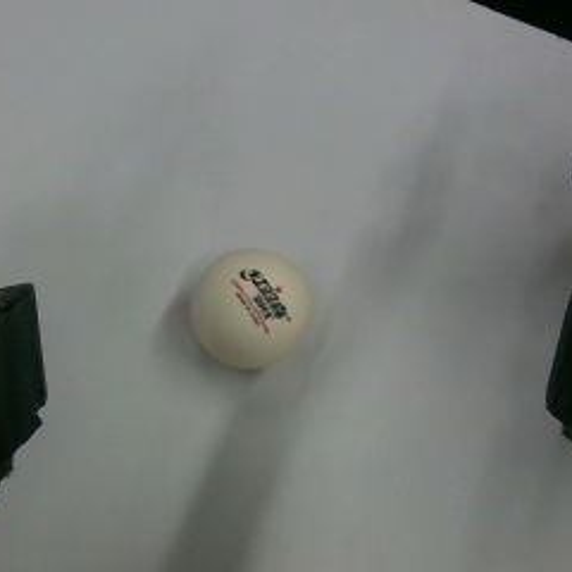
Question: Hey, how wide's the white ball? Measure in centimetres. Leave out the unit.
Answer: 3.7

